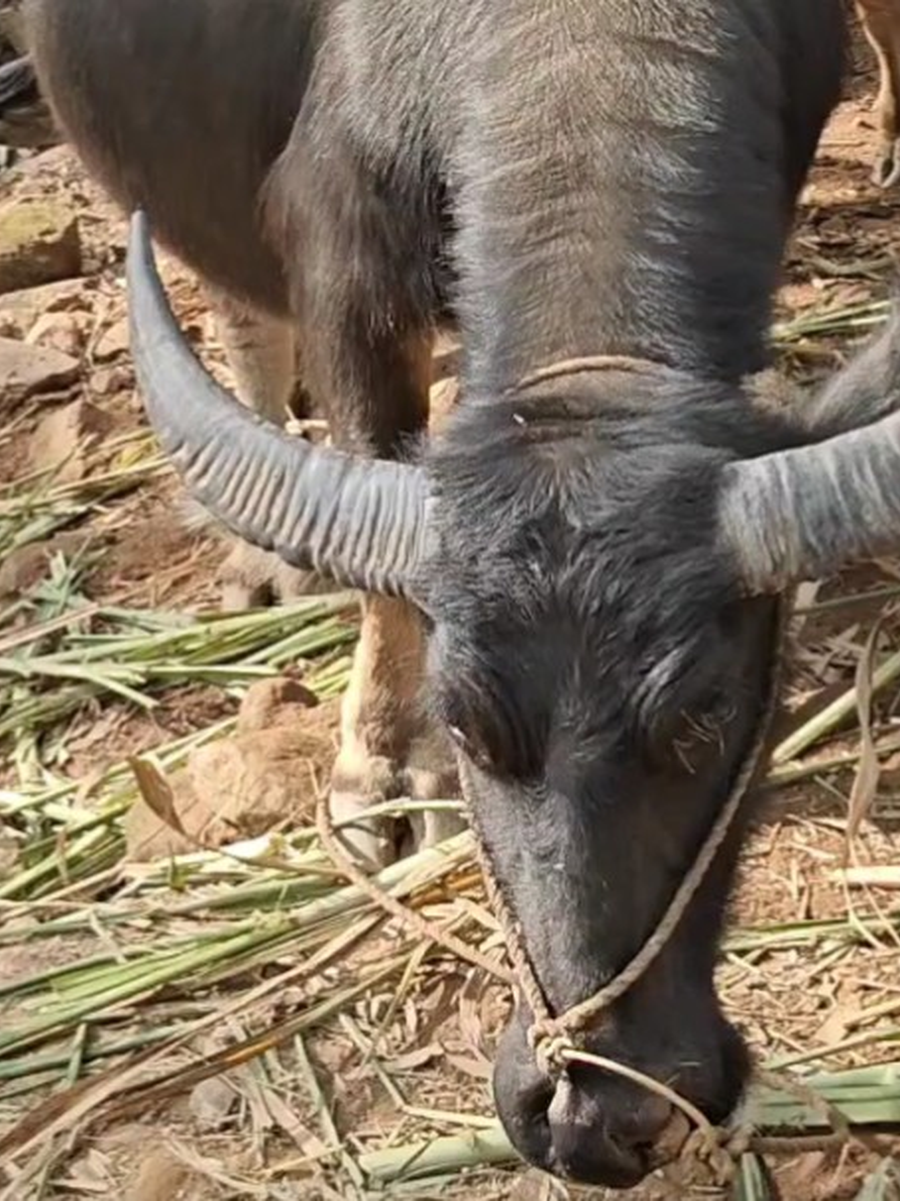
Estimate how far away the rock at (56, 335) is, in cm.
684.0
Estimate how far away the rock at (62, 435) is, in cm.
630.9
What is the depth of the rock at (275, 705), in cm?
480.5
